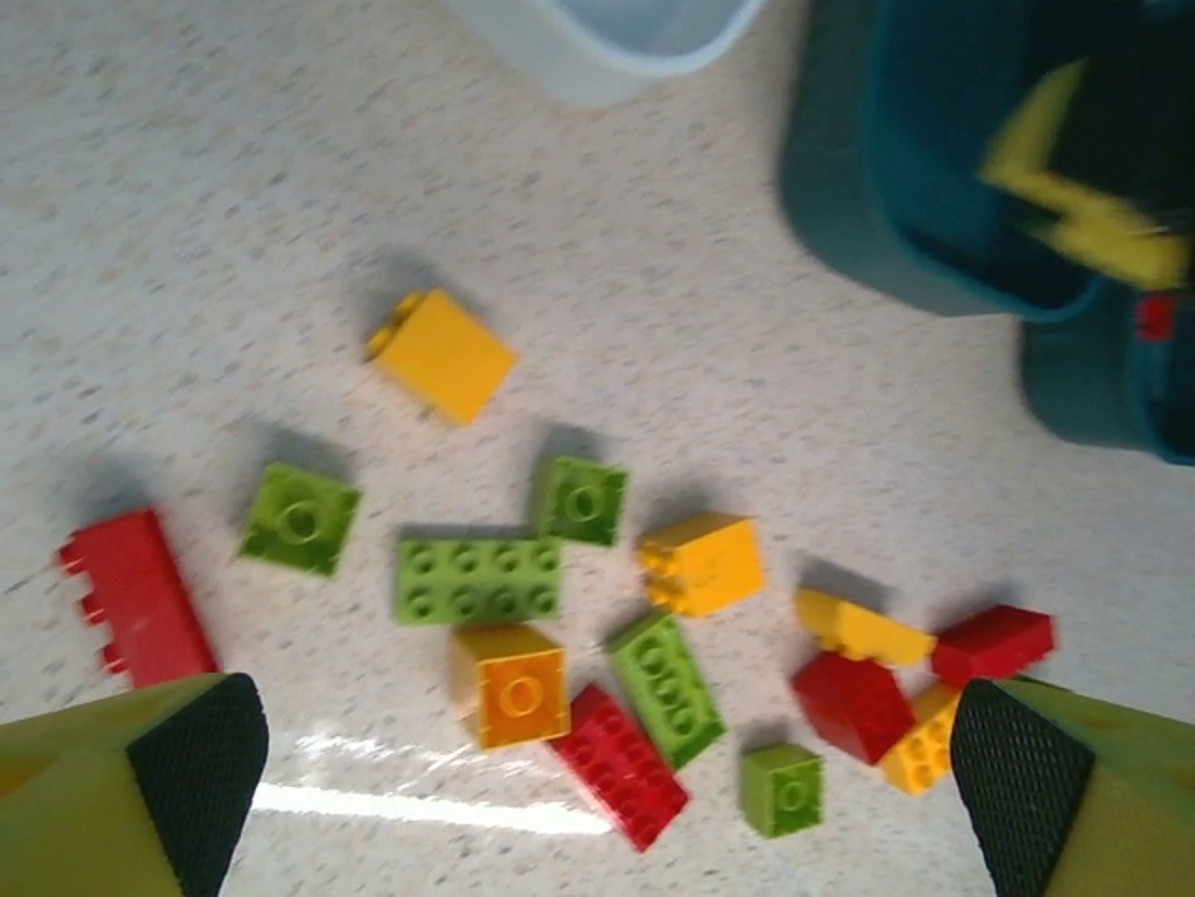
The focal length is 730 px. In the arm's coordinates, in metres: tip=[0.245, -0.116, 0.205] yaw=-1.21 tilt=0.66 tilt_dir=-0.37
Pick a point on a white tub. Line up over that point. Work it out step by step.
White tub: at (590, 51)
Going straight down, the gripper lands at: (365, 541)
Gap right in the picture: about 0.057 m
Gap up in the picture: about 0.160 m
Picture right, in the arm's axes = (cos(yaw), sin(yaw)) = (cos(-1.21), sin(-1.21)) = (0.353, -0.936)
Picture up, in the arm's axes = (-sin(yaw), cos(yaw)) = (0.936, 0.353)
Move = gap right * picture right + gap up * picture up = 0.057 * (0.353, -0.936) + 0.160 * (0.936, 0.353) = (0.170, 0.003) m
Goal = tip + move = (0.245, -0.116) + (0.170, 0.003) = (0.415, -0.113) m
Length of the move = sqrt(0.170^2 + 0.003^2) = 0.170 m
Lined up already (within 0.02 m)? 0.170 >= 0.02, so no
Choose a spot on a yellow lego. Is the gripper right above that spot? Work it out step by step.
Yellow lego: at (434, 346)
Going straight down, the gripper lands at: (365, 541)
Gap right in the picture: about 0.017 m
Gap up in the picture: about 0.068 m
Picture right, in the arm's axes = (cos(yaw), sin(yaw)) = (cos(-1.21), sin(-1.21)) = (0.353, -0.936)
Picture up, in the arm's axes = (-sin(yaw), cos(yaw)) = (0.936, 0.353)
Move = gap right * picture right + gap up * picture up = 0.017 * (0.353, -0.936) + 0.068 * (0.936, 0.353) = (0.070, 0.008) m
Goal = tip + move = (0.245, -0.116) + (0.070, 0.008) = (0.315, -0.108) m
Length of the move = sqrt(0.070^2 + 0.008^2) = 0.070 m
Lined up (within 0.02 m)? 0.070 >= 0.02, so no
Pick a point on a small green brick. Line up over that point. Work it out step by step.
Small green brick: at (658, 671)
Going straight down, the gripper lands at: (365, 541)
Gap right in the picture: about 0.118 m
Gap up in the picture: about -0.059 m
Picture right, in the arm's axes = (cos(yaw), sin(yaw)) = (cos(-1.21), sin(-1.21)) = (0.353, -0.936)
Picture up, in the arm's axes = (-sin(yaw), cos(yaw)) = (0.936, 0.353)
Move = gap right * picture right + gap up * picture up = 0.118 * (0.353, -0.936) + (-0.059) * (0.936, 0.353) = (-0.014, -0.131) m
Goal = tip + move = (0.245, -0.116) + (-0.014, -0.131) = (0.231, -0.247) m
Length of the move = sqrt((-0.014)^2 + (-0.131)^2) = 0.132 m
Lined up already (within 0.02 m)? 0.132 >= 0.02, so no
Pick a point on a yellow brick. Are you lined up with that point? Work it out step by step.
Yellow brick: at (852, 630)
Going straight down, the gripper lands at: (365, 541)
Gap right in the picture: about 0.206 m
Gap up in the picture: about -0.047 m
Picture right, in the arm's axes = (cos(yaw), sin(yaw)) = (cos(-1.21), sin(-1.21)) = (0.353, -0.936)
Picture up, in the arm's axes = (-sin(yaw), cos(yaw)) = (0.936, 0.353)
Move = gap right * picture right + gap up * picture up = 0.206 * (0.353, -0.936) + (-0.047) * (0.936, 0.353) = (0.029, -0.209) m
Goal = tip + move = (0.245, -0.116) + (0.029, -0.209) = (0.274, -0.325) m
Length of the move = sqrt(0.029^2 + (-0.209)^2) = 0.211 m
Lined up (within 0.02 m)? 0.211 >= 0.02, so no
